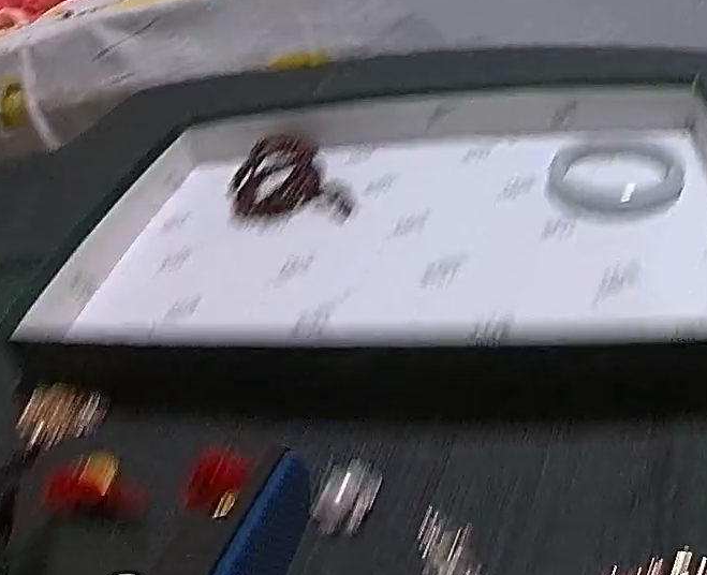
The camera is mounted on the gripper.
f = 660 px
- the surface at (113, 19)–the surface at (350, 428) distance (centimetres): 74.9
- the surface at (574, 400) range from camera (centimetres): 20.5
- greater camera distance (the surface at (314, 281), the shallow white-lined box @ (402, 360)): surface at (314, 281)
